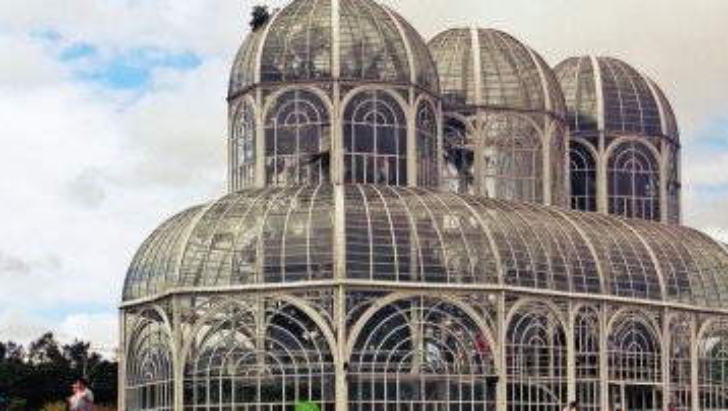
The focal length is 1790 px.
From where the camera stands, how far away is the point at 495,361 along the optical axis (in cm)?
7450

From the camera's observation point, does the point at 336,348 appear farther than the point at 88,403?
Yes

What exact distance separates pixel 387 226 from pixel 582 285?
9.99m

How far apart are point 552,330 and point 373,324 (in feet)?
28.8

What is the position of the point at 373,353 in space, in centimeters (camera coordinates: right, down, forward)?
(37, 599, 7260)

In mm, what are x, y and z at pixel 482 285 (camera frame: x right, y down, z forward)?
(4956, 3349, 74379)

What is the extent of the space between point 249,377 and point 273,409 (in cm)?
169

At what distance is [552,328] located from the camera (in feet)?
253

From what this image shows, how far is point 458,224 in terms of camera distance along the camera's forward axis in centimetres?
7652

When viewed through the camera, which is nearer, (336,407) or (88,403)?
(88,403)

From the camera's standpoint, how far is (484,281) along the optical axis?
7494 centimetres

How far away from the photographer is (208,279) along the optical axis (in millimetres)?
74563

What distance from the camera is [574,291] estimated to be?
78.3 metres

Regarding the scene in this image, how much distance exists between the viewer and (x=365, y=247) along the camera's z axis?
73.7m

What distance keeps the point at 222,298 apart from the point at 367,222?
6.74 metres

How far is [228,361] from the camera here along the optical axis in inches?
2888

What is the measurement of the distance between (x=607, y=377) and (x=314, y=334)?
14.3 m

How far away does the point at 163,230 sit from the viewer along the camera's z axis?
261ft

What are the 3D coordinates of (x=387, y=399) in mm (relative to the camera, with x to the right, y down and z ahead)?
(945, 7868, 72364)

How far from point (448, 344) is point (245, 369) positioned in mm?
8441
